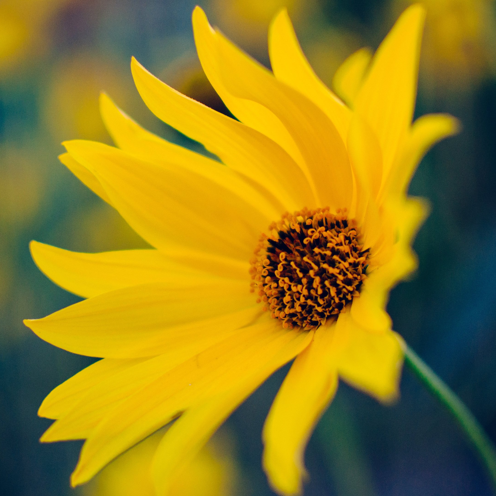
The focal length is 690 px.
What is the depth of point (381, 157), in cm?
8.0
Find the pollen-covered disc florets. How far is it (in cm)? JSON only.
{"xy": [309, 266], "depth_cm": 9.8}
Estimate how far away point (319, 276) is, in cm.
9.7
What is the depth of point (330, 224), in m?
0.097
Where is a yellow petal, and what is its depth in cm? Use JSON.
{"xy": [177, 394], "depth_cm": 8.6}
